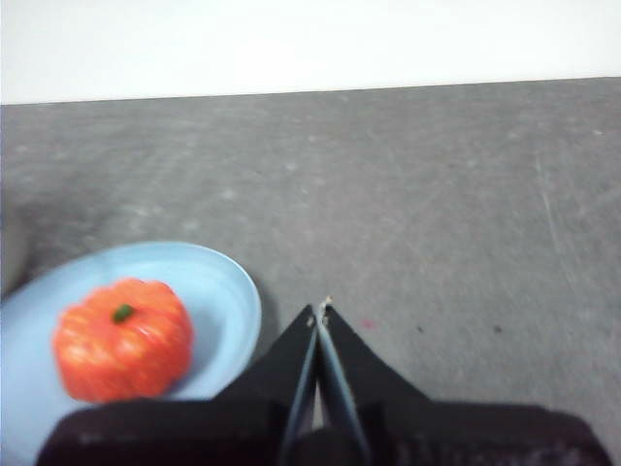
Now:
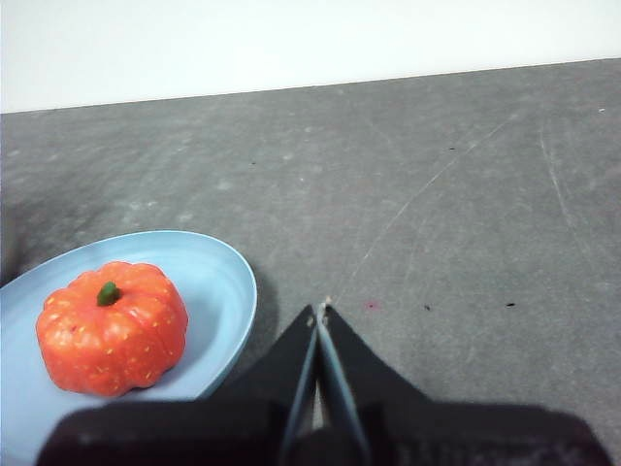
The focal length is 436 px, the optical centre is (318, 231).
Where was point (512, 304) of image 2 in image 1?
[500, 330]
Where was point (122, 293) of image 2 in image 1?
[135, 312]
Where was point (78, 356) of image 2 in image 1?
[91, 371]
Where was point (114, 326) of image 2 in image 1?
[127, 344]
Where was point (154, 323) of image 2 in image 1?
[164, 341]
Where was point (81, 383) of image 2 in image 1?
[94, 395]
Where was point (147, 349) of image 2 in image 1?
[155, 365]
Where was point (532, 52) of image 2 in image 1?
[534, 68]
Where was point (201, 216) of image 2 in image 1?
[206, 226]
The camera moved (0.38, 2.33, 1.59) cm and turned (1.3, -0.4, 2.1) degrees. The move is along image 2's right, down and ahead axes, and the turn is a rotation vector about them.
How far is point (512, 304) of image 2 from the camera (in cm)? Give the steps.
Match in image 1: (500, 330)
Lens distortion: small
With the camera's turn undone = (500, 330) rotated by (-1.3, 0.4, -2.1) degrees = (508, 334)
Disparity in y = 334 - 304 = 30 px
Pixels from centre = 334 - 231 = 103 px
Depth = (focal length × move down - pixels from centre × move ahead) / disparity = (436 × 2.33 - 103 × 1.59) / 30 = (1015.88 - 163.77) / 30 = 852.11 / 30 = 28.4 cm
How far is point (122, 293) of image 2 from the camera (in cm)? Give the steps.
Match in image 1: (135, 312)
Lens distortion: small
With the camera's turn undone = (135, 312) rotated by (-1.3, 0.4, -2.1) degrees = (141, 329)
Disparity in y = 329 - 293 = 36 px
Pixels from centre = 329 - 231 = 98 px
Depth = (focal length × move down - pixels from centre × move ahead) / disparity = (436 × 2.33 - 98 × 1.59) / 36 = (1015.88 - 155.82) / 36 = 860.06 / 36 = 23.9 cm
